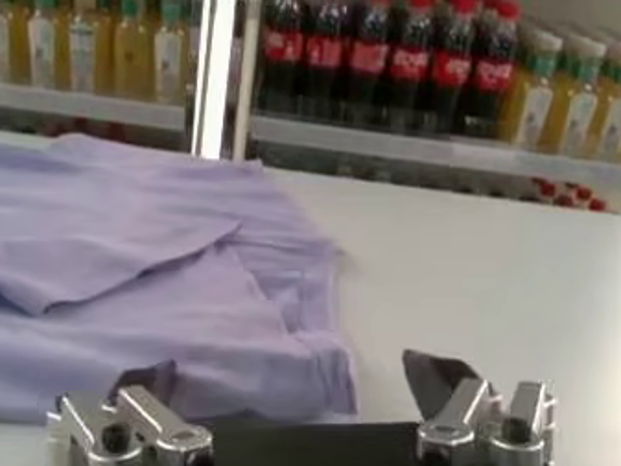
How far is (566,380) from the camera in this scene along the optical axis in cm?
31.4

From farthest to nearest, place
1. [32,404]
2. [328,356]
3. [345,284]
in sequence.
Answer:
[345,284]
[328,356]
[32,404]

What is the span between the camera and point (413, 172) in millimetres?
1266

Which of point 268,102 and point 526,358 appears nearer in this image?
point 526,358

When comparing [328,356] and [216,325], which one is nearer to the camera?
[328,356]

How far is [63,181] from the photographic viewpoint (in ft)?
1.48

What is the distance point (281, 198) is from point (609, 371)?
10.08 inches

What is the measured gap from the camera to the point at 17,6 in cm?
99.4

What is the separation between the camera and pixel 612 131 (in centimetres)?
104.4

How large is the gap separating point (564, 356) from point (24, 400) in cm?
27.0

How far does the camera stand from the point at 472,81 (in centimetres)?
102.9

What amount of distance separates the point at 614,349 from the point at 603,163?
2.547 feet

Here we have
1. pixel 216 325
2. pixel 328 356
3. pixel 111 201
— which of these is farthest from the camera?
pixel 111 201

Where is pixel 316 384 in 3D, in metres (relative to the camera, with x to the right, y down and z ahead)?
(0.002, 0.064, 0.258)

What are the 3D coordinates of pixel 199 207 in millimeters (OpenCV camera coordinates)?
(-80, -19, 439)

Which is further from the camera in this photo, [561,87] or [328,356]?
[561,87]

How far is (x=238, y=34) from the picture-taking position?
0.95 m

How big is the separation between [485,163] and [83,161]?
2.444 ft

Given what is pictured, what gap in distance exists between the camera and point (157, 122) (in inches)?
40.33

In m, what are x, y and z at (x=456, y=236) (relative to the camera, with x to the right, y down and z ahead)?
(0.109, 0.003, 0.468)

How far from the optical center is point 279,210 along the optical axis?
456 millimetres

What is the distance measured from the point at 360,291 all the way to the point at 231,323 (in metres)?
0.10

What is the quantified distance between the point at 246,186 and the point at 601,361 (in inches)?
11.04
